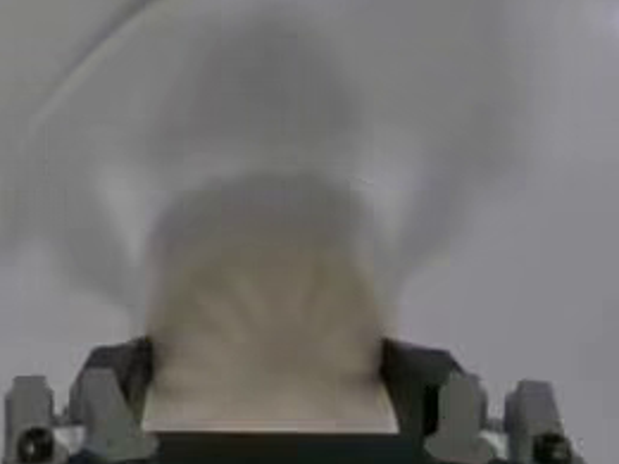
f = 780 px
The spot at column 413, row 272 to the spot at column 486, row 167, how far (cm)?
Around 4.2 cm.
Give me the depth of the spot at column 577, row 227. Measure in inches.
Around 10.6 in.
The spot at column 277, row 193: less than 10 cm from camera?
No.
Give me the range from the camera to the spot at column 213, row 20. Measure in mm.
Around 226 mm.
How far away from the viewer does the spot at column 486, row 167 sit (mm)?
Around 259 mm.
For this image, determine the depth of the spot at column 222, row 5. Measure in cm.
Around 22.5 cm.
